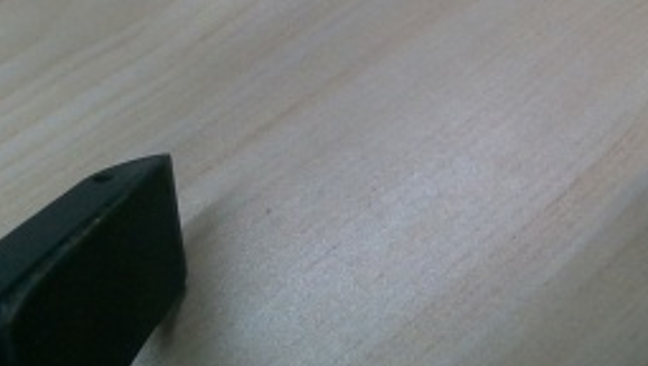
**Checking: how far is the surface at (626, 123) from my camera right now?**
Around 14.6 centimeters

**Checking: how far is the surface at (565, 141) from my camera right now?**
Around 14.6 centimeters

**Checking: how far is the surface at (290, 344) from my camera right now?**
Around 13.5 centimeters

